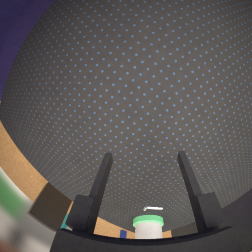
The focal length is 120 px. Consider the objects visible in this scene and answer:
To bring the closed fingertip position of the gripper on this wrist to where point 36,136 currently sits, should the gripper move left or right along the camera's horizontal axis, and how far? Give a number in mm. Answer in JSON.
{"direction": "left", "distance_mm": 209}

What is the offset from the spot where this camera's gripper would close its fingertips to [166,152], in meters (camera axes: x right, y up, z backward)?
(0.039, -0.002, -0.028)

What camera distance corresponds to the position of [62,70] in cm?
14.7

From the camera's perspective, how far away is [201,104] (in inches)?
5.50

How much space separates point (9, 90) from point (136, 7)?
0.286 meters

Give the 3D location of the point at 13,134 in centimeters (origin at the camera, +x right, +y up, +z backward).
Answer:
(-29.0, -2.0, -21.7)

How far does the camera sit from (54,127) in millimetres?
186

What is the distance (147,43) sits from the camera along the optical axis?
12.1 centimetres

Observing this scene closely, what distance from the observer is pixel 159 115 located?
0.507 feet

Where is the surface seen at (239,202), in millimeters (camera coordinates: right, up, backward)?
(580, -414, -337)

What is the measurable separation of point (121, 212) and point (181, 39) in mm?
389

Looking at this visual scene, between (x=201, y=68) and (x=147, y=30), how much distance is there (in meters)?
0.085

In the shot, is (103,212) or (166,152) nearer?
(166,152)

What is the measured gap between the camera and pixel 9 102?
18.4 centimetres

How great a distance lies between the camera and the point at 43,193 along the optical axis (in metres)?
1.481

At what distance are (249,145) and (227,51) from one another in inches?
7.49

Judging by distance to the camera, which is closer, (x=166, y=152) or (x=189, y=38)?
(x=189, y=38)

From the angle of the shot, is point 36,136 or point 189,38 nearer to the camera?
point 189,38

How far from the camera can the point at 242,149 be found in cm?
15.6

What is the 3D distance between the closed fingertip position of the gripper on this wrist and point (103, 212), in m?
0.266

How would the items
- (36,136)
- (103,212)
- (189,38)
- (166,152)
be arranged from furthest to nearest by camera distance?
1. (103,212)
2. (36,136)
3. (166,152)
4. (189,38)

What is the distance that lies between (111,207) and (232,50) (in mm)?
407

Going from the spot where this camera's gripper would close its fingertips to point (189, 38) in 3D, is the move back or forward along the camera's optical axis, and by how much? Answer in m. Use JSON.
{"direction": "back", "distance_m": 0.039}

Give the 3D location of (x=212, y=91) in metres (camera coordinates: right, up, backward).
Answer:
(0.117, 0.048, -0.130)

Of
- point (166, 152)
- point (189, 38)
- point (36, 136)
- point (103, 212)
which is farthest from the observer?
point (103, 212)

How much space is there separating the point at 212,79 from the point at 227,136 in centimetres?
10.1

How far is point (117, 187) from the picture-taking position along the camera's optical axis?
22.3cm
